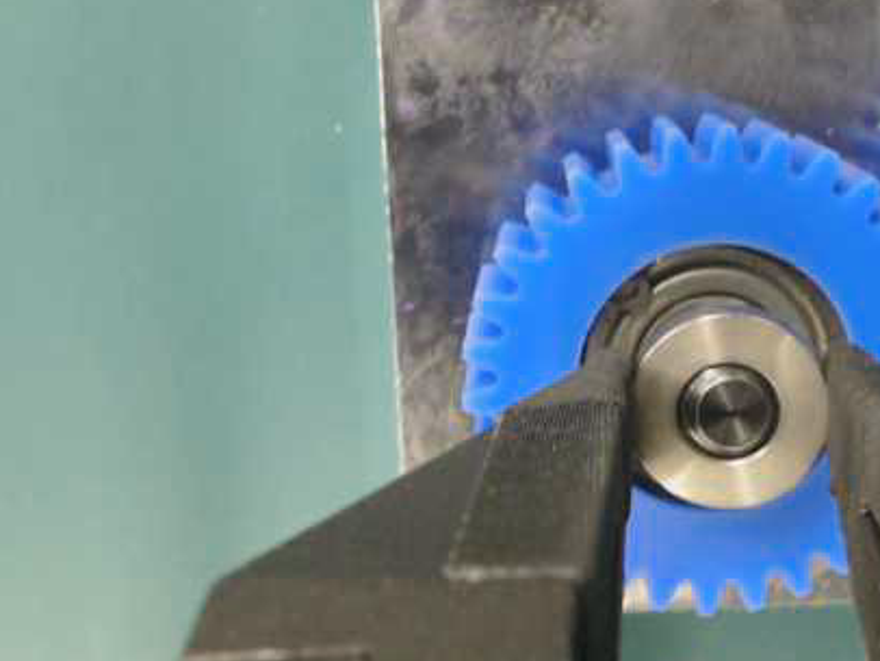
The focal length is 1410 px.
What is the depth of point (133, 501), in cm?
24.1
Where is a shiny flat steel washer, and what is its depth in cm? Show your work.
Position in the image: (722, 408)
Opposite edges: (731, 310), (731, 508)
Size in pixels = 508 - 310 = 198 px
Physical size ≈ 2.3 cm
Depth = focal length * physical size / size in pixels = 1410 * 2.3 / 198 = 16.4 cm
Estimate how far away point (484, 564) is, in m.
0.093
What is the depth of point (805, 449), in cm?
16.2
